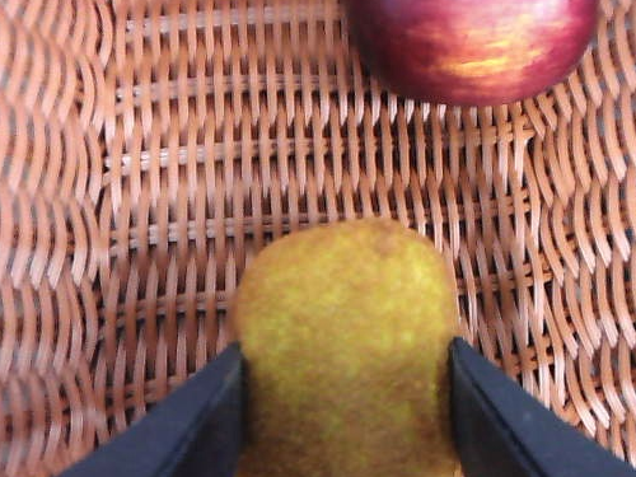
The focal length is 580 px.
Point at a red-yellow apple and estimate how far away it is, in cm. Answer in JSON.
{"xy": [475, 0], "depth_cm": 13.4}
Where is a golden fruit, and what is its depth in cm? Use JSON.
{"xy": [347, 356], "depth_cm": 10.8}
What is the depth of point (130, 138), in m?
0.171
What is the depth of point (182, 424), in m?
0.088
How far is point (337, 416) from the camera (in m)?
0.107
